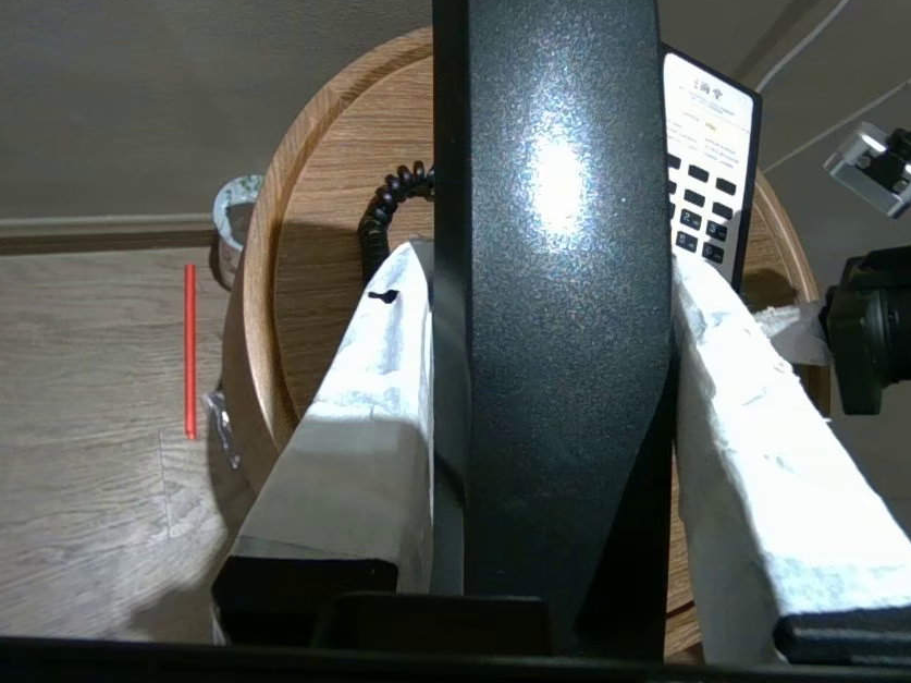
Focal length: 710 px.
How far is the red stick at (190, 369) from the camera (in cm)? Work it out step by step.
Physical span ≈ 23.5 cm
Edge pixels: (190, 264), (190, 439)
Span in the image = 439 − 264 = 175 px
Distance = focal length × physical span ÷ span in the image = 710 × 23.5 ÷ 175 = 95.3 cm
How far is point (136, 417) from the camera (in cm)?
85.7
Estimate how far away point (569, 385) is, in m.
0.091
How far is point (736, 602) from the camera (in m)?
0.068
